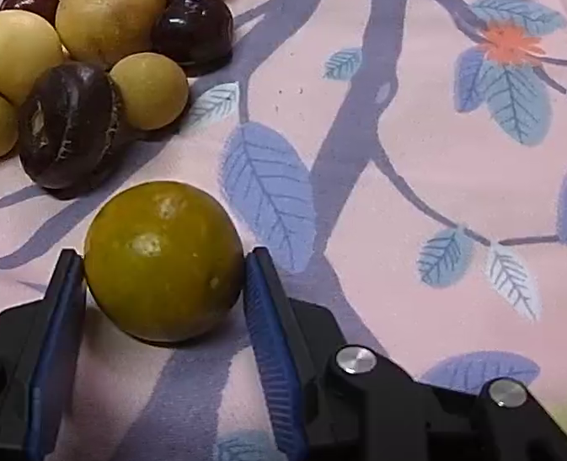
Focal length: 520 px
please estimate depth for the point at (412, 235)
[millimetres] Around 148 mm.
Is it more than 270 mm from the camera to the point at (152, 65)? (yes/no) no
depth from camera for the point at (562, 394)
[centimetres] It's roughly 11.4 cm from the lens.
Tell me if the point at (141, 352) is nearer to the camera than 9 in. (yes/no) yes
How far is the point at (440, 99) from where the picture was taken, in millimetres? 170 mm from the camera.
